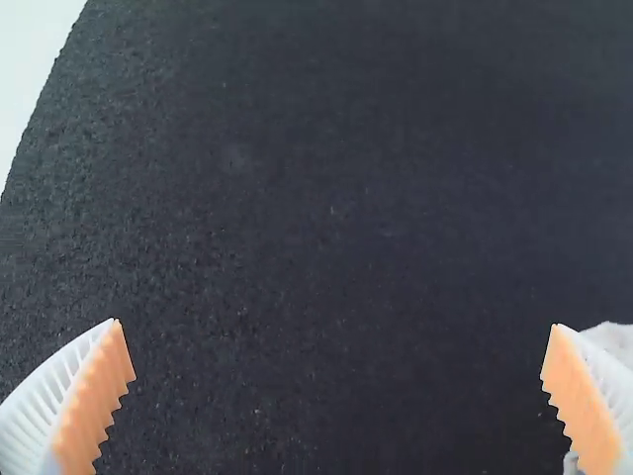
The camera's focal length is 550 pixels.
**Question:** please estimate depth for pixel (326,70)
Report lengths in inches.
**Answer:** 11.7 inches

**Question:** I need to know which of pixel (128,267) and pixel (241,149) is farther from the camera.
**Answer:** Pixel (241,149)

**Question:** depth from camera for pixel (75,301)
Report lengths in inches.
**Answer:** 8.1 inches

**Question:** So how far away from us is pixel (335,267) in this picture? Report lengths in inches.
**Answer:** 9.2 inches

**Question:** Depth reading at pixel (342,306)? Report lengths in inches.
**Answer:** 8.9 inches

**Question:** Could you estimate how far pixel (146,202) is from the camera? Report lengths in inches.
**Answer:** 9.2 inches

